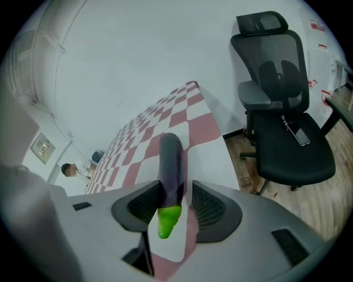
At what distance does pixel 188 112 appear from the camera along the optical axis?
247mm

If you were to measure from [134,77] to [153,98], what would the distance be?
22.9 cm

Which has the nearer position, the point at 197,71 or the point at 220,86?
the point at 197,71

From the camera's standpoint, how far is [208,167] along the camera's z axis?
0.115 metres

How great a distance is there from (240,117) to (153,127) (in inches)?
33.08

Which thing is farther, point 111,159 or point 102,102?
point 102,102

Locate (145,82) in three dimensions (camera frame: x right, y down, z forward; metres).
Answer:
(-0.251, -0.462, 0.568)

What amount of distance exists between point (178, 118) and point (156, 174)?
17.3cm

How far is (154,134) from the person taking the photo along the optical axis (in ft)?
0.910

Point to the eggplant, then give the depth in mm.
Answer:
[171,160], 107 mm

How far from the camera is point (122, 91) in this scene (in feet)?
2.012

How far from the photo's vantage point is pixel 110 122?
881 mm

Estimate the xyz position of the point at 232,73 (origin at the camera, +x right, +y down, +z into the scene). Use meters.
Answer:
(0.417, -0.496, 0.453)

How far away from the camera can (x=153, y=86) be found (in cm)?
59.5

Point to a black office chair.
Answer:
[287, 127]

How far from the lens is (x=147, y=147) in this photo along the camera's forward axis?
25.0 cm

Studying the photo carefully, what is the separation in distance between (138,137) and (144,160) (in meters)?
0.175

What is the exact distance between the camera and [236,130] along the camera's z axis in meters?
0.805

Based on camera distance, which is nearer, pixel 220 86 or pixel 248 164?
pixel 220 86
